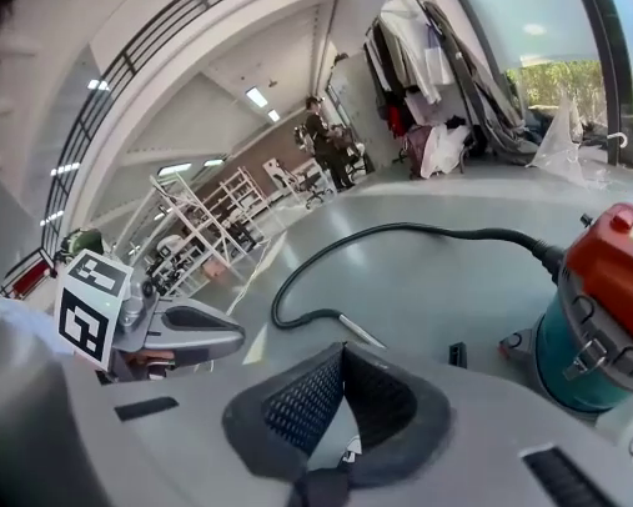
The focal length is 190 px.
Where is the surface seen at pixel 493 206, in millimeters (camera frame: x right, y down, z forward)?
(922, -250, 719)

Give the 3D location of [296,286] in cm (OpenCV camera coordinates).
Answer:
(-13.6, 22.3, 127.2)

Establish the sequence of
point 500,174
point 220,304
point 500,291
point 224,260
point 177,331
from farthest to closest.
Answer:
point 224,260 > point 220,304 > point 500,174 > point 500,291 > point 177,331

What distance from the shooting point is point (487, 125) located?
0.781 metres

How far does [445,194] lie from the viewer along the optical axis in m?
1.064

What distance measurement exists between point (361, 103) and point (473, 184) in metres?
2.055

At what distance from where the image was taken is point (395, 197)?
144.5 centimetres

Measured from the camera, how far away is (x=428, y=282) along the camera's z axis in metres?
0.686

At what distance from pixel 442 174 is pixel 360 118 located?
183.5 centimetres

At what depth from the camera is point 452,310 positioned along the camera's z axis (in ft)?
1.778

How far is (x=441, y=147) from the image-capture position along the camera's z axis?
116.4 cm

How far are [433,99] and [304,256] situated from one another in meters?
1.620

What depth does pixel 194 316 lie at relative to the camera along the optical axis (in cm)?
21.7

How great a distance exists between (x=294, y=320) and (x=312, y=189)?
3.259 metres

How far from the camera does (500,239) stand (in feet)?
1.308

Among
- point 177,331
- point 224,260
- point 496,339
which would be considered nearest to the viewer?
point 177,331

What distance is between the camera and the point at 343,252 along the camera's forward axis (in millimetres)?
1244

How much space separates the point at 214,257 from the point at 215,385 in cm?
233.7

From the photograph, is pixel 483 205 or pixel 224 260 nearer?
pixel 483 205

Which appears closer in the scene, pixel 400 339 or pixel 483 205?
pixel 400 339

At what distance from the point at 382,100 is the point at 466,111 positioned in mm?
873

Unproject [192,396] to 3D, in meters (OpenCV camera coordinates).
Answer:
(-0.846, 0.930, 0.988)

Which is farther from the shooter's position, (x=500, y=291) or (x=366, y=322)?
(x=366, y=322)
